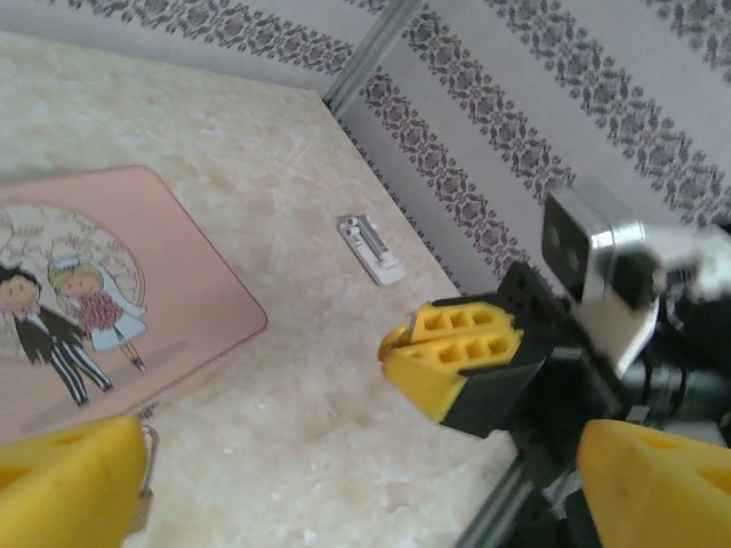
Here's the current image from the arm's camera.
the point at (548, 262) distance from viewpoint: 22 cm
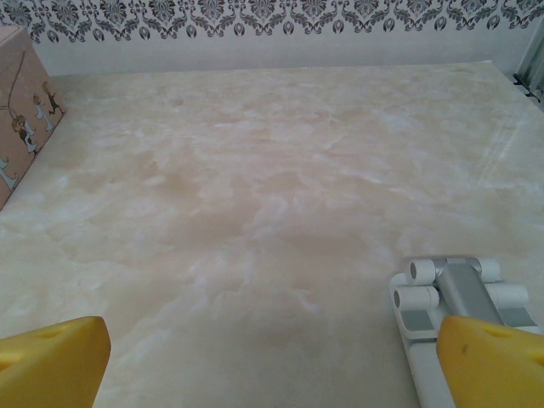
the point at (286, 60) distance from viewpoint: 43 cm
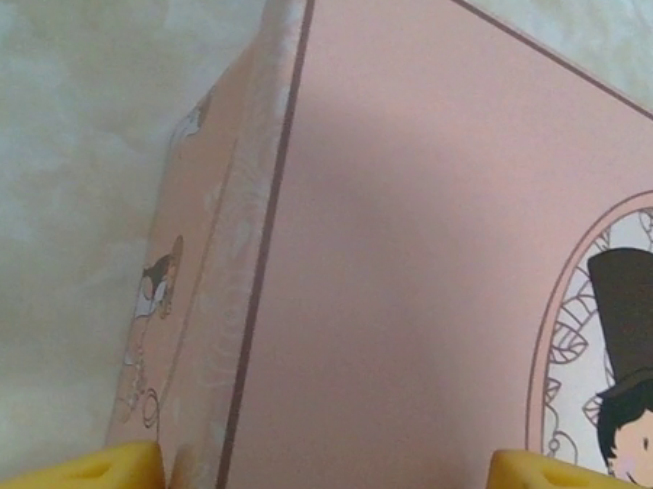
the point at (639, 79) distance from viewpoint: 29 cm
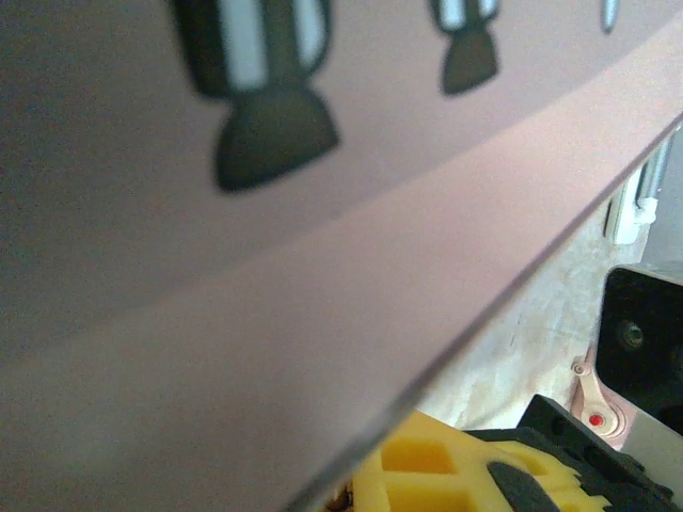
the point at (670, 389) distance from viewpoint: 12 cm
